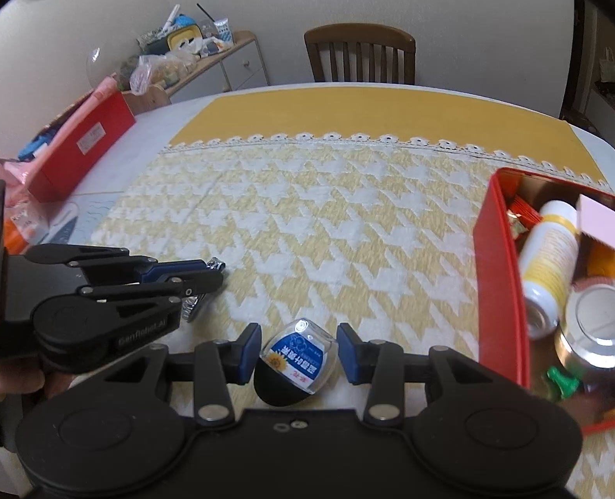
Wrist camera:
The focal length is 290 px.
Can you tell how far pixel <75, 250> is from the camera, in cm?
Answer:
Around 16.3 cm
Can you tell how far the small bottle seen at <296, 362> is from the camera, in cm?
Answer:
Around 12.8 cm
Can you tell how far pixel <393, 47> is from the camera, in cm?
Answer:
Around 73.7 cm
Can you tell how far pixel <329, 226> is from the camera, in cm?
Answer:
Around 25.0 cm
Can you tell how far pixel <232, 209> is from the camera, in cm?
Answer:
Around 28.8 cm
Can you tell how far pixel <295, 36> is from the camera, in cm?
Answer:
Around 91.5 cm
